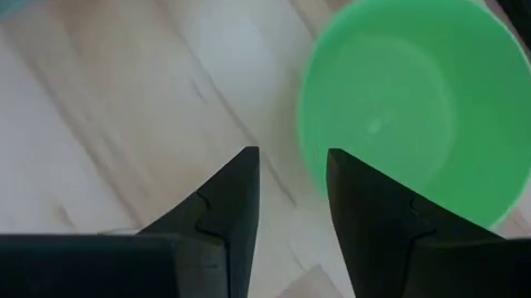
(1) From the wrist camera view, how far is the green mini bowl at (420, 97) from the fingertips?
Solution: 13.2 cm.
